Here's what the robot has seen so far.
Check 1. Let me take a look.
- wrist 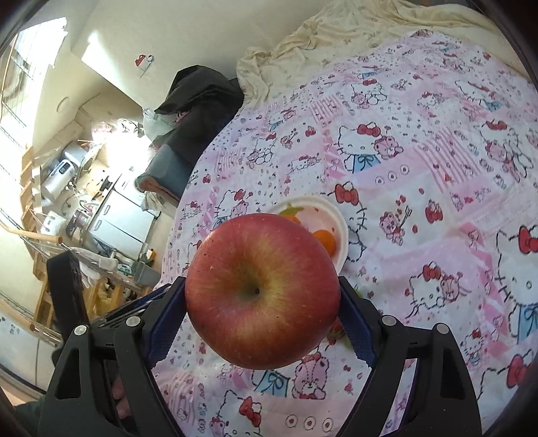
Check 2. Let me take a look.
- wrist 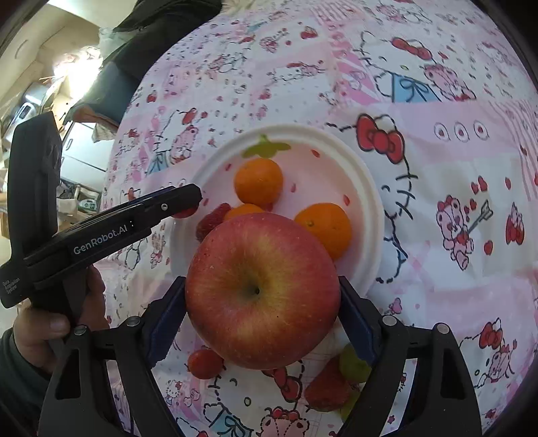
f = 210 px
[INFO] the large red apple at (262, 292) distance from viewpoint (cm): 8.6
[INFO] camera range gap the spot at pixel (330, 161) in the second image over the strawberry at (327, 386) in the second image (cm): 5.5
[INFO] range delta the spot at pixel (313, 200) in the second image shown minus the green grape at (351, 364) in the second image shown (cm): 7.2
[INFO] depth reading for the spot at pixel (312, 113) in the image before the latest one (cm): 48.3
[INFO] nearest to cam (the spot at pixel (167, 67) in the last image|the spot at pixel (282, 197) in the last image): spot at pixel (282, 197) in the last image
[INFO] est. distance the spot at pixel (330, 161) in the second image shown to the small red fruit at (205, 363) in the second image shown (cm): 21.0
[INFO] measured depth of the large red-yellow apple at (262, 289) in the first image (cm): 8.8
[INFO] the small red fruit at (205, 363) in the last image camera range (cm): 15.7
